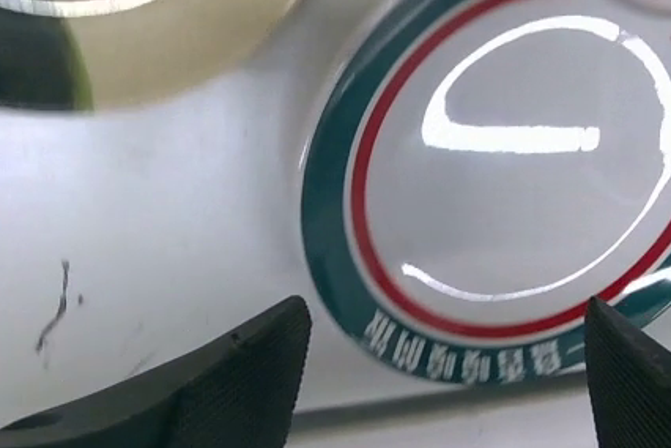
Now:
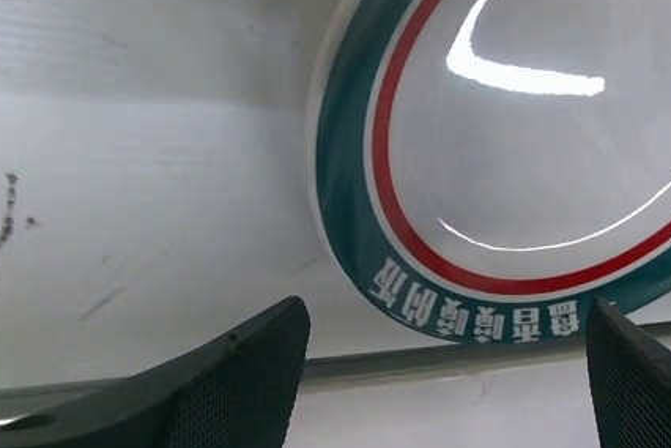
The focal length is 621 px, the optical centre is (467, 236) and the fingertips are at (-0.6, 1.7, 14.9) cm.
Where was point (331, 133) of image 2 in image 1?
[314, 194]
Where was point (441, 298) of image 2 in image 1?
[429, 345]
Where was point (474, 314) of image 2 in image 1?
[461, 358]
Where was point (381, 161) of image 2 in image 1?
[361, 226]
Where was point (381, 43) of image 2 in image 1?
[354, 120]
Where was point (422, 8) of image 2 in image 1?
[386, 95]
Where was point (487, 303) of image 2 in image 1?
[472, 347]
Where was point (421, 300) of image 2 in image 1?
[410, 348]
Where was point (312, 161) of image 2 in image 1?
[298, 218]
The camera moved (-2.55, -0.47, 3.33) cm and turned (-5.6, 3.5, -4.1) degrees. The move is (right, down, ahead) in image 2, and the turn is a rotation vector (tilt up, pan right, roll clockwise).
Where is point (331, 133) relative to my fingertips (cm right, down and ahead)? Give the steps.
In image 1: (314, 194)
Lens distortion: small
With the camera's turn undone = (314, 194) rotated by (5.6, -3.5, 4.1) degrees = (277, 119)
Shift in x = 277 - 331 = -54 px
Pixels from centre = 277 - 467 = -190 px
Depth = (focal length * move right - pixels from centre * move ahead) / shift = (621 * (-2.55) - (-190) * 3.33) / (-54) = (-1583.55 - (-632.7)) / (-54) = -950.85 / (-54) = 17.6 cm
Right of the camera = (x - centre x) * depth / focal length = (331 - 467) * 17.6 / 621 = -3.9 cm
Down from the camera = (y - centre y) * depth / focal length = (133 - 236) * 17.6 / 621 = -2.9 cm
From the fingertips = (right, down, depth) - fingertips = (-3.9, -2.9, 17.6) - (-0.6, 1.7, 14.9) = (-3.3, -4.6, 2.7) cm
Between the fingers? no
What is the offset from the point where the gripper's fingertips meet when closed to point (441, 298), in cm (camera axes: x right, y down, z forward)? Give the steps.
In image 1: (429, 345)
Lens distortion: small
With the camera's turn undone = (429, 345) rotated by (5.6, -3.5, 4.1) degrees = (386, 279)
Shift in x = 386 - 441 = -55 px
Pixels from centre = 386 - 467 = -81 px
Depth = (focal length * move right - pixels from centre * move ahead) / shift = (621 * (-2.55) - (-81) * 3.33) / (-55) = (-1583.55 - (-269.73)) / (-55) = -1313.82 / (-55) = 23.9 cm
Right of the camera = (x - centre x) * depth / focal length = (441 - 467) * 23.9 / 621 = -1.0 cm
Down from the camera = (y - centre y) * depth / focal length = (298 - 236) * 23.9 / 621 = 2.4 cm
From the fingertips = (right, down, depth) - fingertips = (-1.0, 2.4, 23.9) - (-0.6, 1.7, 14.9) = (-0.4, 0.7, 9.0) cm
Between the fingers? no
